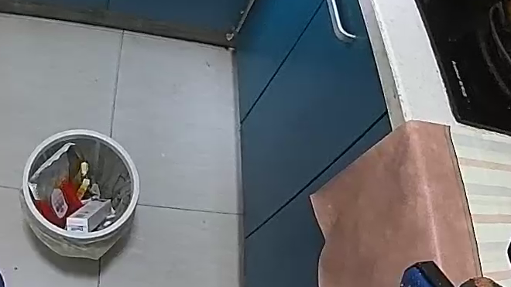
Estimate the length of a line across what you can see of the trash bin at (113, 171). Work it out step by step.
True size ≈ 27.7 cm
Opposite edges: (73, 256), (87, 130)
Size in the image = √((87 - 73)² + (256 - 130)²) = 127 px
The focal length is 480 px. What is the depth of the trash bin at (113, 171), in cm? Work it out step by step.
Depth = focal length × true size / size in the image = 480 × 27.7 / 127 = 104.7 cm
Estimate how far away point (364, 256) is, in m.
0.613
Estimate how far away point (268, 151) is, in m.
1.103
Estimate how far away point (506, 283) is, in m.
0.496
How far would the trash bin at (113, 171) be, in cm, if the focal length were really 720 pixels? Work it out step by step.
Depth = focal length × true size / size in the image = 720 × 27.7 / 127 = 157.0 cm
